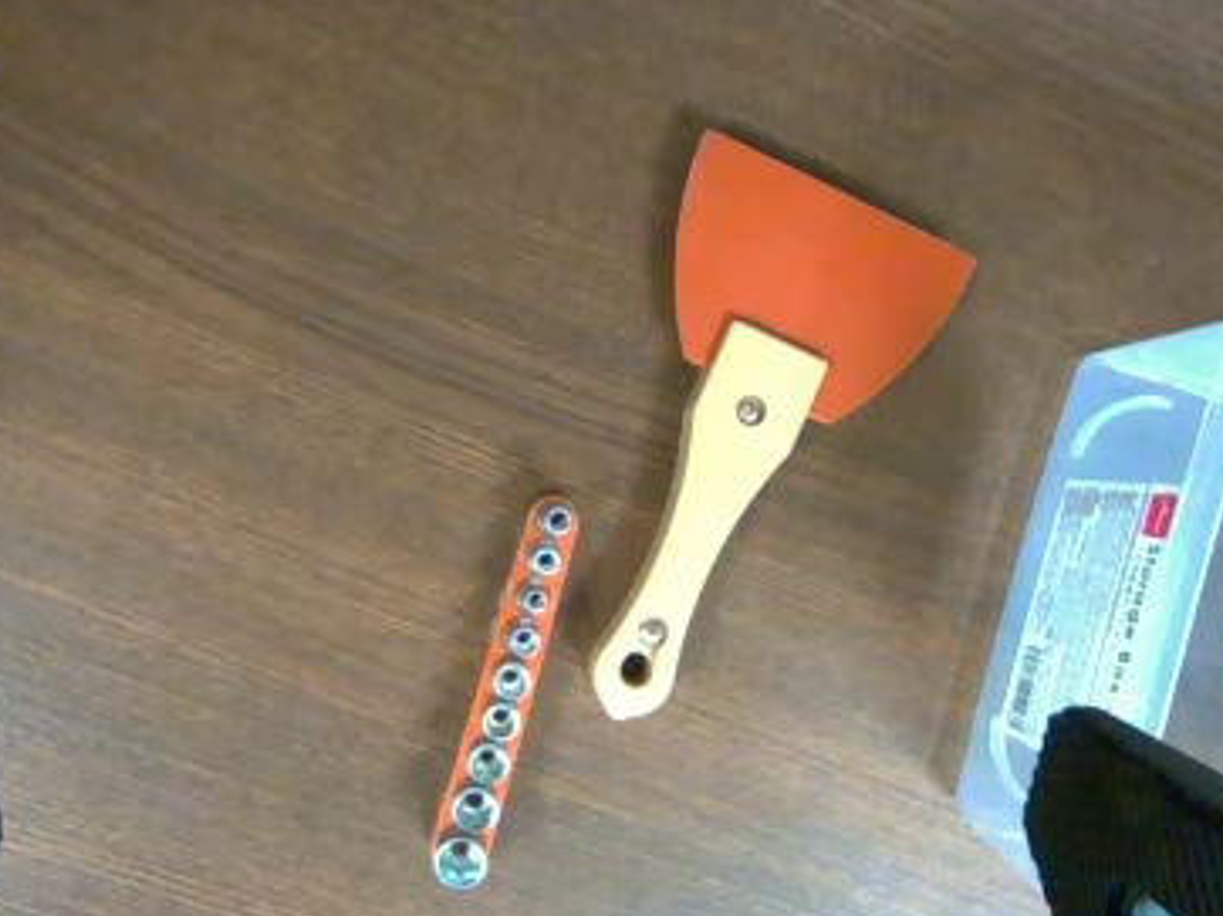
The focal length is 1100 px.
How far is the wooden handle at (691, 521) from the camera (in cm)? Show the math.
Real size ~ 12.6 cm
Endpoints: (602, 701), (782, 341)
Size in the image = sqrt((782 - 602)**2 + (701 - 341)**2) = 402 px
Depth = focal length * real size / size in the image = 1100 * 12.6 / 402 = 34.5 cm
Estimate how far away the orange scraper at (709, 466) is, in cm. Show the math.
Real size ~ 17.7 cm
Endpoints: (599, 694), (843, 193)
Size in the image = sqrt((843 - 599)**2 + (694 - 193)**2) = 557 px
Depth = focal length * real size / size in the image = 1100 * 17.7 / 557 = 35.0 cm
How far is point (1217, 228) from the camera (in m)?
0.378
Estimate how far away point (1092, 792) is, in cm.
8.6
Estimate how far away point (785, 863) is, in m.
0.357
